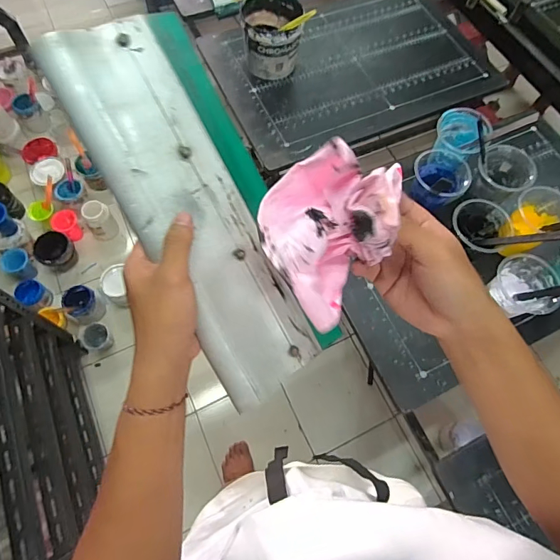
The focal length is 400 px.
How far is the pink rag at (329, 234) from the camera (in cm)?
30.6
